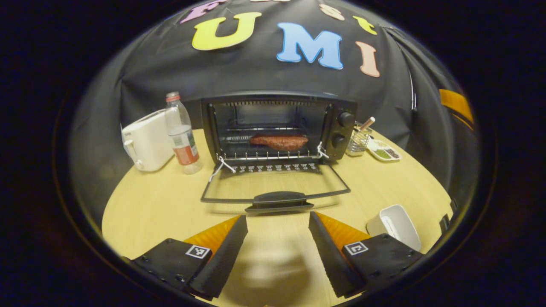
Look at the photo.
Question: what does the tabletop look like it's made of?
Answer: it looks like it's made of light wood.

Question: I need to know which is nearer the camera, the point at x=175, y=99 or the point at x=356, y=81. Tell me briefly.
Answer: The point at x=175, y=99, I think.

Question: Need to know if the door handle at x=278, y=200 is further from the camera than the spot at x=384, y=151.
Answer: No

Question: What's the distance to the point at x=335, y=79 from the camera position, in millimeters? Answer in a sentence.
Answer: It's about 519 mm away.

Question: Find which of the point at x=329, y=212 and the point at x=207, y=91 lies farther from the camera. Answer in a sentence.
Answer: The point at x=207, y=91 is further away.

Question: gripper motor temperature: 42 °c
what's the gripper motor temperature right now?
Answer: the gripper motor is at 42 °c.

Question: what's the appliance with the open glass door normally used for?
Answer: baking or toasting food

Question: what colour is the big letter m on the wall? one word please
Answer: blue

